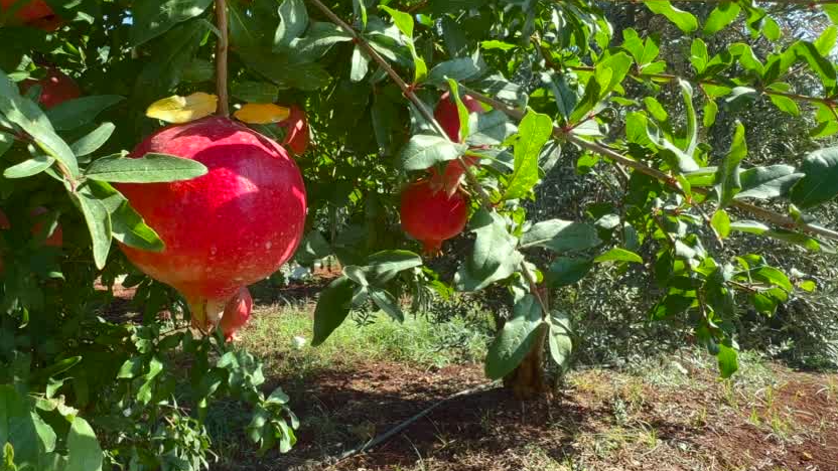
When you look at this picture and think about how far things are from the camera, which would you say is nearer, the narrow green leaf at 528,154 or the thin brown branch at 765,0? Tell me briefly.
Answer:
The narrow green leaf is closer to the camera.
